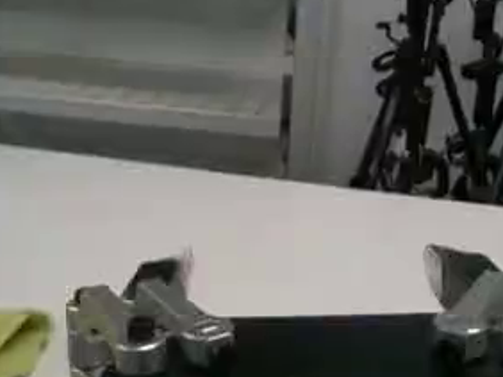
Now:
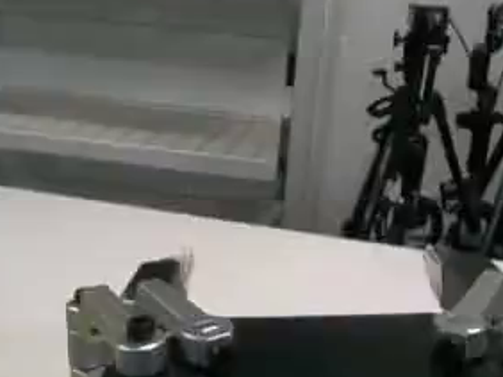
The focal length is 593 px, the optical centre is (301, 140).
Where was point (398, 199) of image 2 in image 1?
[404, 153]
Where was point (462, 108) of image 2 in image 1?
[468, 59]
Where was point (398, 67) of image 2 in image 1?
[402, 18]
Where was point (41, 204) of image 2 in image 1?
[45, 165]
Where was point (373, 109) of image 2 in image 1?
[378, 63]
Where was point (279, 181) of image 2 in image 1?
[282, 138]
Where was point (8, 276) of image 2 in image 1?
[12, 235]
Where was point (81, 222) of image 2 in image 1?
[84, 181]
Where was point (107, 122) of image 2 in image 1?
[110, 83]
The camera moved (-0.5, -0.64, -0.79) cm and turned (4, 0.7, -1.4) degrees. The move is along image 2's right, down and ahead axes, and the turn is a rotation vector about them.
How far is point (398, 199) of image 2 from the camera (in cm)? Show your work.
Match in image 1: (404, 153)
Lens distortion: small
With the camera's turn undone = (404, 153) rotated by (-4, -0.7, 1.4) degrees = (396, 197)
Disparity in x = 396 − 398 = -2 px, too small to triangulate
Estimated depth ≈ 118.5 cm
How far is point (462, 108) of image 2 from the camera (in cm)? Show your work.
Match in image 1: (468, 59)
Lens distortion: small
With the camera's turn undone = (468, 59) rotated by (-4, -0.7, 1.4) degrees = (461, 105)
Disparity in y = 105 − 108 = -3 px, too small to triangulate
Estimated depth ≈ 160.2 cm
